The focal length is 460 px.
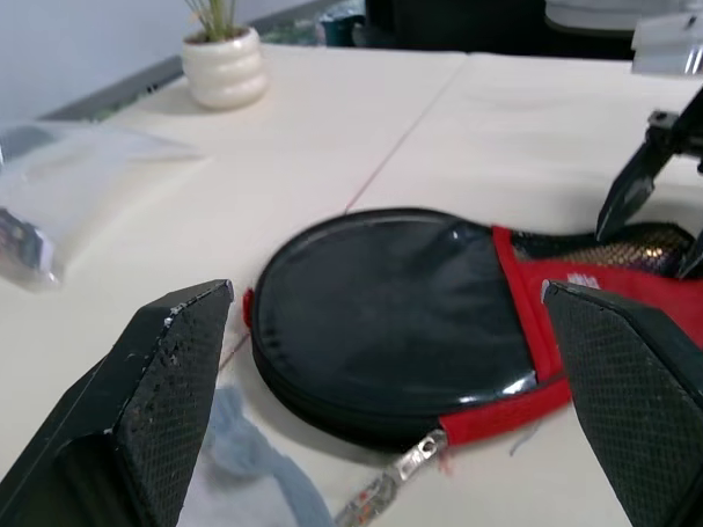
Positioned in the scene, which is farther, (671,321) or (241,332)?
(241,332)

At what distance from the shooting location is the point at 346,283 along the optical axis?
28.5cm

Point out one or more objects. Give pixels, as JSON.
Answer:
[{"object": "zip pull chain", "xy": [385, 487]}]

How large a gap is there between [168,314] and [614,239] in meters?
0.288

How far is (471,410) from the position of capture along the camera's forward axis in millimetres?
206

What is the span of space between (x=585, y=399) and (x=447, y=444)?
13.0 centimetres

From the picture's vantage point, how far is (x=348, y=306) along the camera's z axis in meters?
0.270

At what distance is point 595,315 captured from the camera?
8.1cm

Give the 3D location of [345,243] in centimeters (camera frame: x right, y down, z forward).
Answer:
(-0.4, -1.3, 31.3)

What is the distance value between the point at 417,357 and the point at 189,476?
173 mm

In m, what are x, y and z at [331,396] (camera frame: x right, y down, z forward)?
(-0.010, 0.065, 0.221)

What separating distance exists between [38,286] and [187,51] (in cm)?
32.2

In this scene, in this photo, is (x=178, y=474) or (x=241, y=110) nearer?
(x=178, y=474)

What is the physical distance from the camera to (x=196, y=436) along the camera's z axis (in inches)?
3.09

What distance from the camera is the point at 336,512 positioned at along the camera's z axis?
0.189 meters

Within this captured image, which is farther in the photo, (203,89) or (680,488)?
(203,89)

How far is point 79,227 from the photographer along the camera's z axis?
1.222ft

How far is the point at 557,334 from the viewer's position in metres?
0.097
